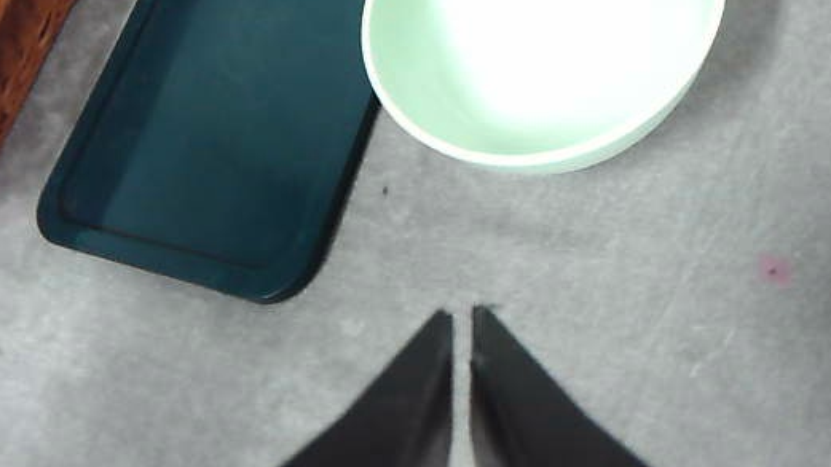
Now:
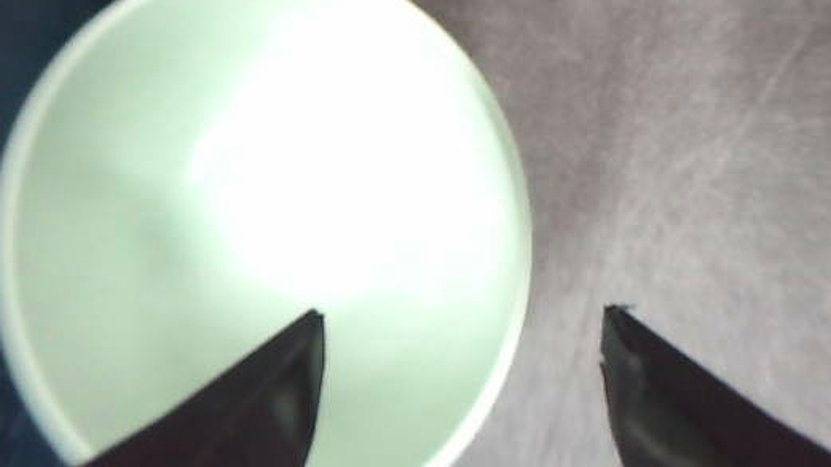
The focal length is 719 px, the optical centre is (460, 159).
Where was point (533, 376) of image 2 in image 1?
[690, 170]
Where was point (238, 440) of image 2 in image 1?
on the gripper
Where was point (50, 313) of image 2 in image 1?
[377, 47]
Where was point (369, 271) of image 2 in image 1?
[573, 95]
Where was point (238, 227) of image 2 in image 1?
[483, 64]
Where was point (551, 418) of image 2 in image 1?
[700, 199]
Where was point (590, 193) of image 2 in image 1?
[749, 51]
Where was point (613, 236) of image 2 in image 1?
[763, 79]
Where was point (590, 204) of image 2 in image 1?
[748, 58]
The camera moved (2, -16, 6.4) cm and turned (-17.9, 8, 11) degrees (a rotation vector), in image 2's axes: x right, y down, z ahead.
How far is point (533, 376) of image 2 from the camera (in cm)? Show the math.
Match in image 1: (690, 170)
Lens distortion: small
Corrected for the turn = (690, 170) rotated by (17.9, -8, -11) degrees = (568, -93)
Parallax in y = -93 − 376 = -469 px
Pixels from centre = -93 − 159 = -252 px
Depth = (focal length × move down − pixels from centre × move ahead) ÷ parallax = (719 × (-16) − (-252) × 6.4) ÷ (-469) = (-11504 − (-1612.8)) ÷ (-469) = -9891.2 ÷ (-469) = 21.1 cm
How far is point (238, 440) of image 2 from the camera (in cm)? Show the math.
Match in image 1: it moves with the camera, so can't triangulate
Depth by eye ≈ 8.5 cm
